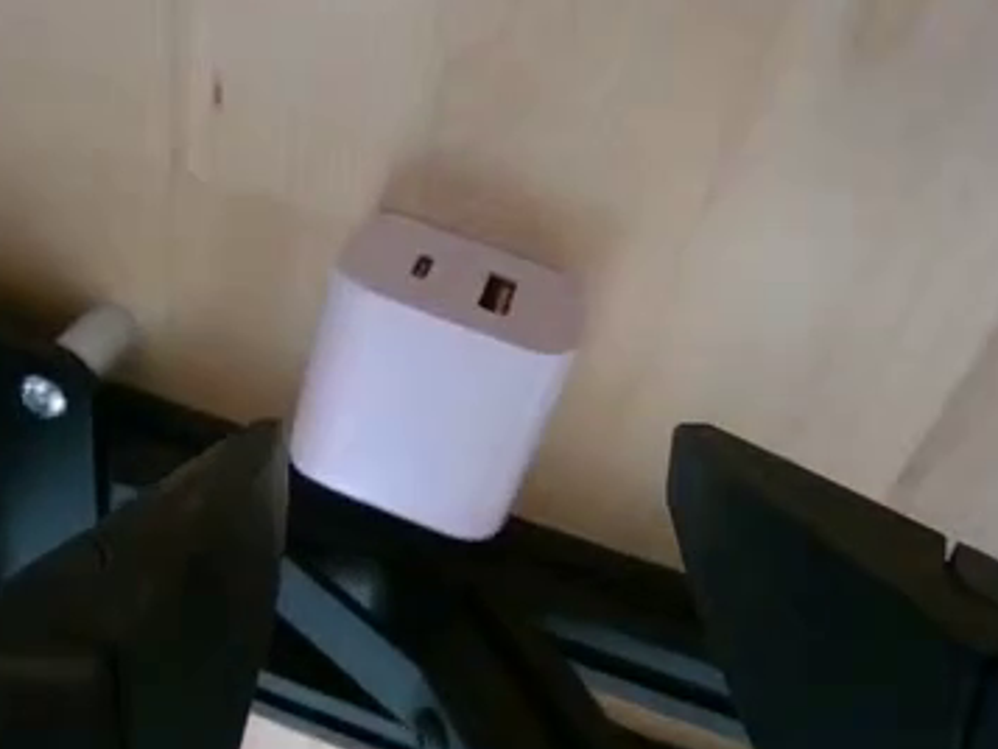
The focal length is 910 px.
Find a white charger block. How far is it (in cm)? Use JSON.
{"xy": [451, 317], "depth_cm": 14.5}
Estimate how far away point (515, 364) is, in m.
0.14
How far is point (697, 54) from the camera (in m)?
0.14
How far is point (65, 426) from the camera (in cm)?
18.5
